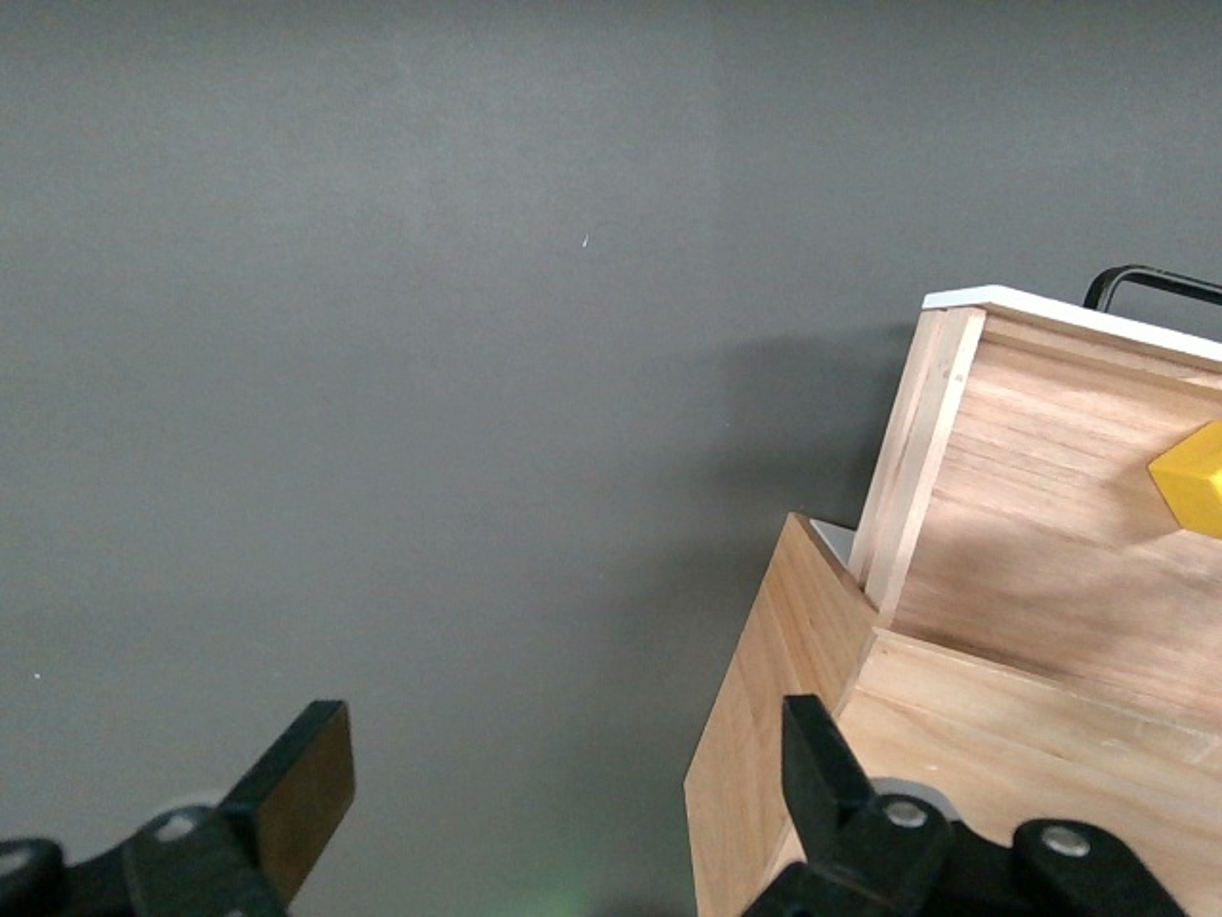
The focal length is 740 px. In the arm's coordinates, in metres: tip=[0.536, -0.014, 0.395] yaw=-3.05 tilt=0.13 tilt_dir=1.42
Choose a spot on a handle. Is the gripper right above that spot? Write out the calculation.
Handle: pixel (1138, 276)
Spot straight below the gripper: (620, 433)
Offset right in the image ~ 0.281 m
Offset up in the image ~ 0.107 m
Image right, in the arm's axes = (cos(yaw), sin(yaw)) = (cos(-3.05), sin(-3.05)) = (-0.996, -0.091)
Image up, in the arm's axes = (-sin(yaw), cos(yaw)) = (0.091, -0.996)
Move = offset right * image right + offset up * image up = 0.281 * (-0.996, -0.091) + 0.107 * (0.091, -0.996) = (-0.270, -0.132) m
New position = tip + move = (0.536, -0.014) + (-0.270, -0.132) = (0.266, -0.146) m
Distance to move = sqrt((-0.270)**2 + (-0.132)**2) = 0.301 m
Lined up (within 0.02 m)? 0.301 >= 0.02, so no
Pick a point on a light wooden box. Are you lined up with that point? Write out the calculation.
Light wooden box: pixel (944, 686)
Spot straight below the gripper: (620, 433)
Offset right in the image ~ 0.168 m
Offset up in the image ~ -0.095 m
Image right, in the arm's axes = (cos(yaw), sin(yaw)) = (cos(-3.05), sin(-3.05)) = (-0.996, -0.091)
Image up, in the arm's axes = (-sin(yaw), cos(yaw)) = (0.091, -0.996)
Move = offset right * image right + offset up * image up = 0.168 * (-0.996, -0.091) + (-0.095) * (0.091, -0.996) = (-0.176, 0.079) m
New position = tip + move = (0.536, -0.014) + (-0.176, 0.079) = (0.360, 0.065) m
Distance to move = sqrt((-0.176)**2 + 0.079**2) = 0.193 m
Lined up (within 0.02 m)? 0.193 >= 0.02, so no
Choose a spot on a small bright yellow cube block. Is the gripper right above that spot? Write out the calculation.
Small bright yellow cube block: pixel (1186, 472)
Spot straight below the gripper: (620, 433)
Offset right in the image ~ 0.321 m
Offset up in the image ~ 0.000 m
Image right, in the arm's axes = (cos(yaw), sin(yaw)) = (cos(-3.05), sin(-3.05)) = (-0.996, -0.091)
Image up, in the arm's axes = (-sin(yaw), cos(yaw)) = (0.091, -0.996)
Move = offset right * image right + offset up * image up = 0.321 * (-0.996, -0.091) + 0.000 * (0.091, -0.996) = (-0.320, -0.029) m
New position = tip + move = (0.536, -0.014) + (-0.320, -0.029) = (0.216, -0.043) m
Distance to move = sqrt((-0.320)**2 + (-0.029)**2) = 0.321 m
Lined up (within 0.02 m)? 0.321 >= 0.02, so no
